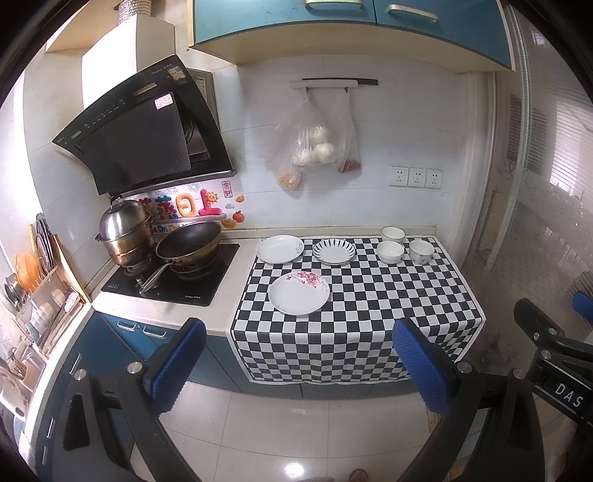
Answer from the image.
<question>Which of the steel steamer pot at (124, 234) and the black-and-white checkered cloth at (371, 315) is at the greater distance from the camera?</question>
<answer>the steel steamer pot</answer>
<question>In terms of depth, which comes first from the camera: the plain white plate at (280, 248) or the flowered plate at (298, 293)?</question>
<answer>the flowered plate</answer>
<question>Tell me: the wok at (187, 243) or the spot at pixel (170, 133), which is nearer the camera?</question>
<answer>the spot at pixel (170, 133)</answer>
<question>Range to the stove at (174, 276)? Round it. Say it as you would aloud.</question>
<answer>eighty-eight centimetres</answer>
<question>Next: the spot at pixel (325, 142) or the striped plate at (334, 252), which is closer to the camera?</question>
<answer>the spot at pixel (325, 142)</answer>
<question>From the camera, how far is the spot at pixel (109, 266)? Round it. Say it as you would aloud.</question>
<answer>ninety-five centimetres</answer>
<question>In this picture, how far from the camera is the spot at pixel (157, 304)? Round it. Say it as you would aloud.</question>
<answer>seventy-five centimetres</answer>
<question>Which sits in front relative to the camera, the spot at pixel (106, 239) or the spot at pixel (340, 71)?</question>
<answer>the spot at pixel (340, 71)</answer>
